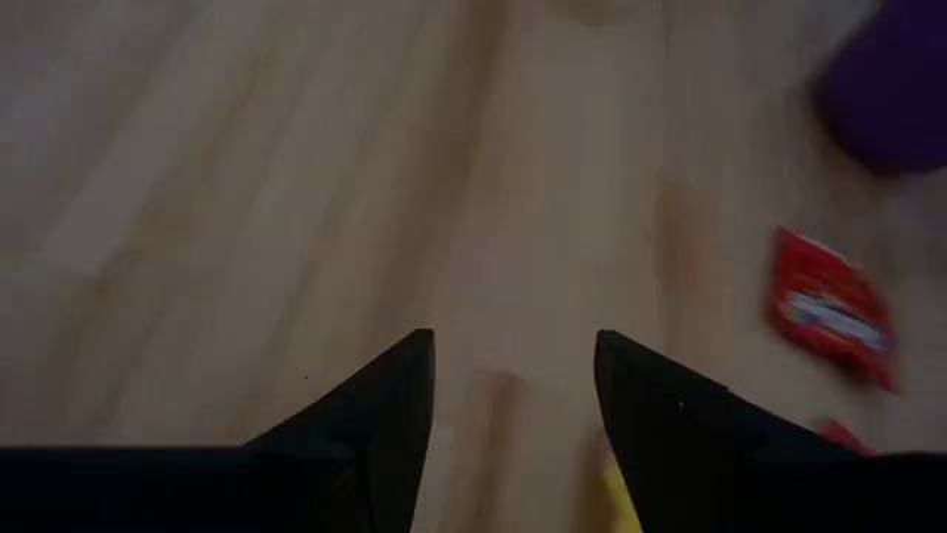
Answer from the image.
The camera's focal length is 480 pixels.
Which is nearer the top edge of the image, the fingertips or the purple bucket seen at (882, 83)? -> The purple bucket seen at (882, 83) is nearer the top of the image than the fingertips.
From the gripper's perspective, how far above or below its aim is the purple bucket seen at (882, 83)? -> Offset is 2.6 in up.
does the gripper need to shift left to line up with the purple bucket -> nope
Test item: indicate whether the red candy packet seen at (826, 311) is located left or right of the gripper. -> Hmm, right.
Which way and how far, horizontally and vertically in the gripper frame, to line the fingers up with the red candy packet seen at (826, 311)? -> Move the gripper 7.2 in right and 2.2 in down.
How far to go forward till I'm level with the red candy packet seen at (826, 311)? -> 5.7 in.
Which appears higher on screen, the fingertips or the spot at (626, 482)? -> The fingertips are higher in the image.
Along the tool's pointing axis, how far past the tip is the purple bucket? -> 9.5 in along the approach axis.
